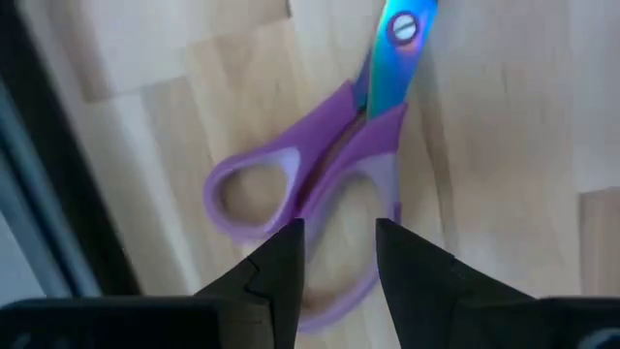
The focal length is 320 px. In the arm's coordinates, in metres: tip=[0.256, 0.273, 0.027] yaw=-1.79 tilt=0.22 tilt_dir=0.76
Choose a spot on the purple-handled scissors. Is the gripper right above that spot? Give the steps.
Purple-handled scissors: pixel (320, 184)
Where the gripper would land: (349, 203)
Error right in the picture ≈ -0.012 m
Error up in the picture ≈ 0.011 m
Picture right, in the arm's axes = (cos(yaw), sin(yaw)) = (cos(-1.79), sin(-1.79)) = (-0.217, -0.976)
Picture up, in the arm's axes = (-sin(yaw), cos(yaw)) = (0.976, -0.217)
Move = error right · picture right + error up · picture up = -0.012 · (-0.217, -0.976) + 0.011 · (0.976, -0.217) = (0.013, 0.009) m
New position = tip + move = (0.256, 0.273) + (0.013, 0.009) = (0.269, 0.282) m
Length of the move = √(0.013² + 0.009²) = 0.016 m
Lined up (within 0.02 m)? 0.016 < 0.02, so yes
